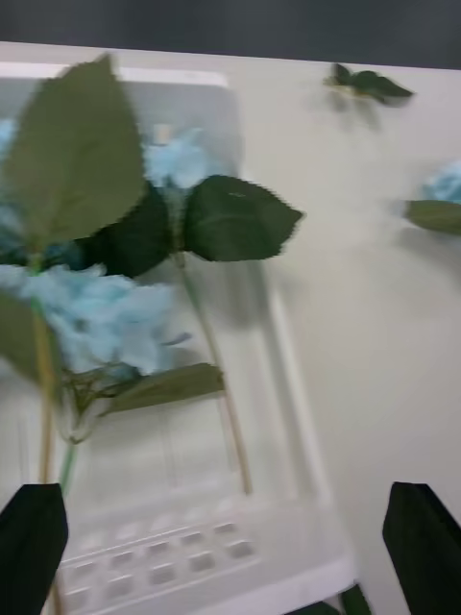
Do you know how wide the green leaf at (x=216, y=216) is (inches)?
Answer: 3.4
